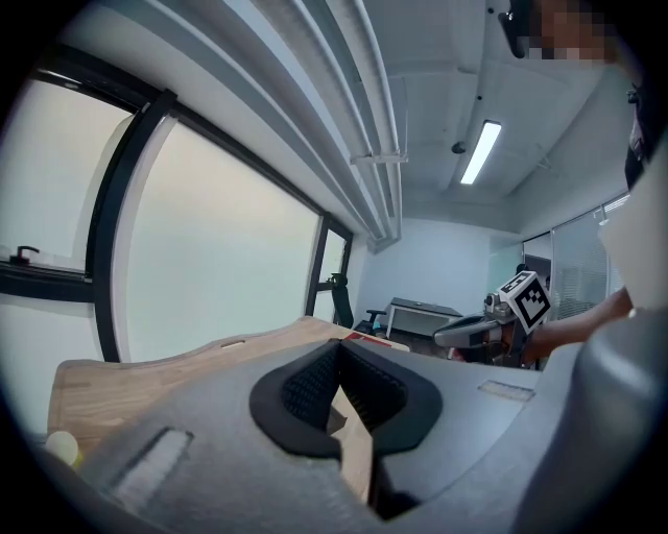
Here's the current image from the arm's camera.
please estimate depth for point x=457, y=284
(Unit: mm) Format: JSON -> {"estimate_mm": 2721}
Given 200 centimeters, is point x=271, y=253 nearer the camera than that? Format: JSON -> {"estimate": true}
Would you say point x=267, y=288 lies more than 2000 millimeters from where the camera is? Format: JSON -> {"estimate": false}
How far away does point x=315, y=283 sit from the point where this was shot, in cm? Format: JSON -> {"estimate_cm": 176.4}
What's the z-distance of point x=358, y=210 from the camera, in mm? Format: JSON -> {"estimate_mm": 1938}
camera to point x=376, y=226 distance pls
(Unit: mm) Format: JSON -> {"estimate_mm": 2661}
